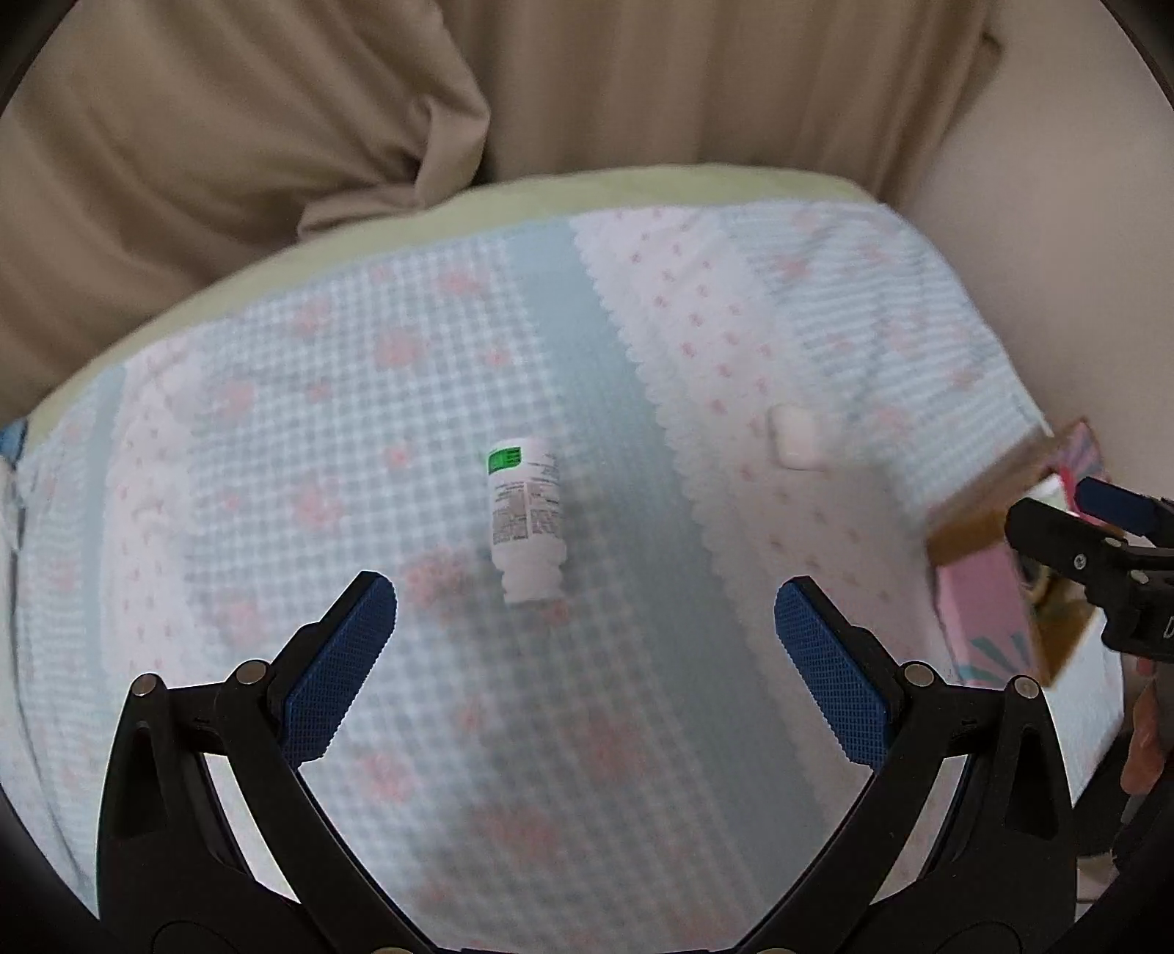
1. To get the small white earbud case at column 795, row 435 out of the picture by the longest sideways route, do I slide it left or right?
Left
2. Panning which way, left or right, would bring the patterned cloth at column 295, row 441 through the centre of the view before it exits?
Left
